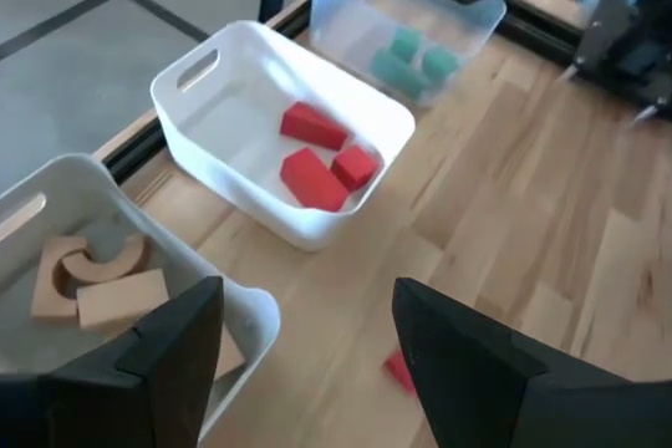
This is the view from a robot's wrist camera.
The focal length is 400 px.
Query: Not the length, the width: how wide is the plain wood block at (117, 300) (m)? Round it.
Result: I'd put it at 0.03 m.
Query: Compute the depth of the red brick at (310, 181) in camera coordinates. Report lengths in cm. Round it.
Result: Somewhere near 36 cm.
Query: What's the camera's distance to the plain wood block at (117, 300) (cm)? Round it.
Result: It's roughly 29 cm from the lens.
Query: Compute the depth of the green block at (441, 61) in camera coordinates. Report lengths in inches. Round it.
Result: 17 in.
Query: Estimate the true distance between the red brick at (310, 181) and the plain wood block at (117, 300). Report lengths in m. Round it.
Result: approx 0.19 m
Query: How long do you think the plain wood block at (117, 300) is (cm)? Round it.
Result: Probably 6 cm.
